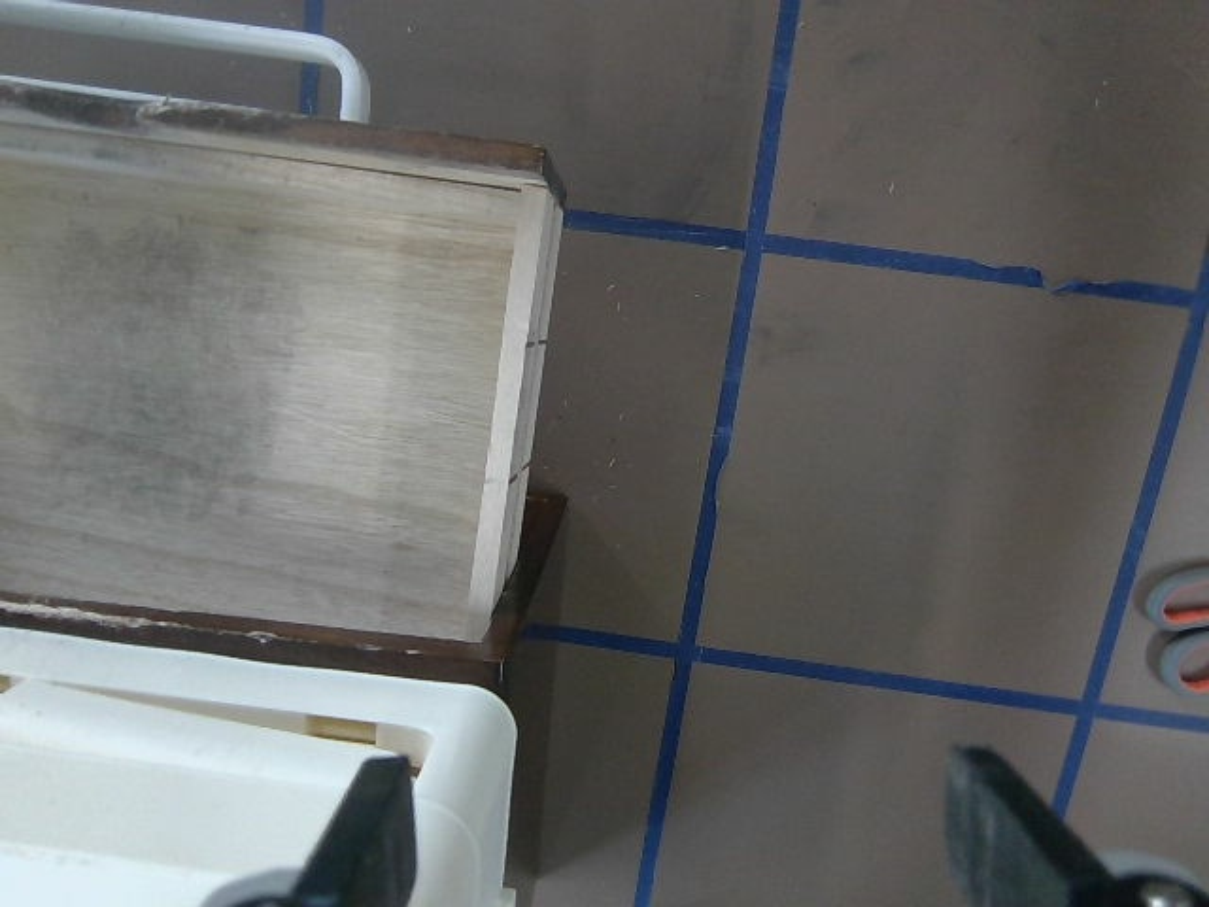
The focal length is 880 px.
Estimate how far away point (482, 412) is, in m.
0.370
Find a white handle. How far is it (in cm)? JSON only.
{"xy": [333, 51], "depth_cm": 31.9}
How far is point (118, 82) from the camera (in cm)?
46.7
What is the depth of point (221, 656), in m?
0.298
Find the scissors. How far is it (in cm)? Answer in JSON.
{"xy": [1177, 603], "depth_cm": 49.8}
